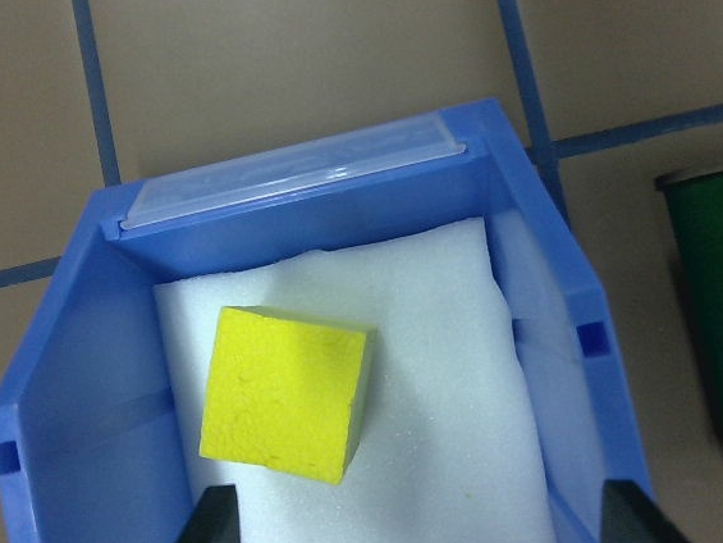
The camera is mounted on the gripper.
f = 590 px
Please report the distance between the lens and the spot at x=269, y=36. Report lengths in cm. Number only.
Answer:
34.0
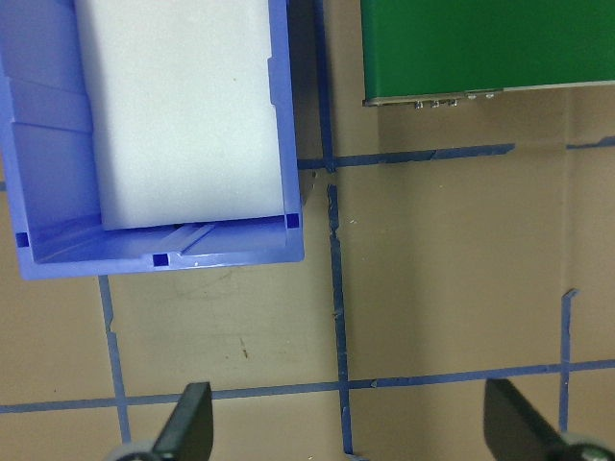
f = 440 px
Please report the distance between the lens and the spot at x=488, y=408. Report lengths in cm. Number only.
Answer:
13.7
